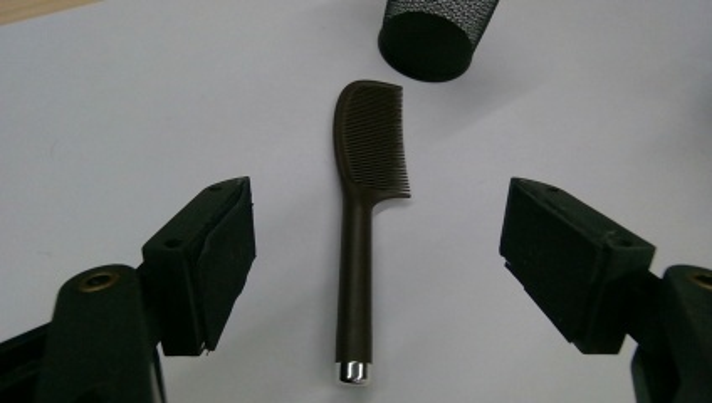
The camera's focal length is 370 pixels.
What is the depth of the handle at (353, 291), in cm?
19.7
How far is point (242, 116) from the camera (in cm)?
26.2
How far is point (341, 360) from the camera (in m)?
0.178
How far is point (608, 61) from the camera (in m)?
0.341
